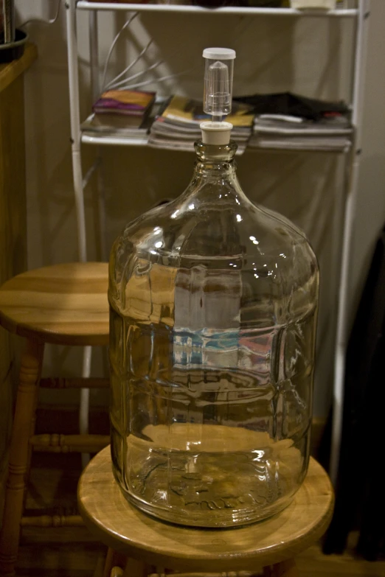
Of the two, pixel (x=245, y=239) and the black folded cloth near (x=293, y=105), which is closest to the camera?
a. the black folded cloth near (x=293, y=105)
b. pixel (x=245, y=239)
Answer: b
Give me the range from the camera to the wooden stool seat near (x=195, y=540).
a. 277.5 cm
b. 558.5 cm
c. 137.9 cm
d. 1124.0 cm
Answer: c
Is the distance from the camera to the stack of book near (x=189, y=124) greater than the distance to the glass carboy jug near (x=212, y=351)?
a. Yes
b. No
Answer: a
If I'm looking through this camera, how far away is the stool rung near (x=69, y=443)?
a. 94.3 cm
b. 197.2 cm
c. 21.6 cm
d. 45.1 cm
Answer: b
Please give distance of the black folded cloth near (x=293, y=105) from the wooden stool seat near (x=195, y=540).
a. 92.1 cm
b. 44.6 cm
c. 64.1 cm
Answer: a
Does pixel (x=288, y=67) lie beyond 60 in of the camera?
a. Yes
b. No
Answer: a
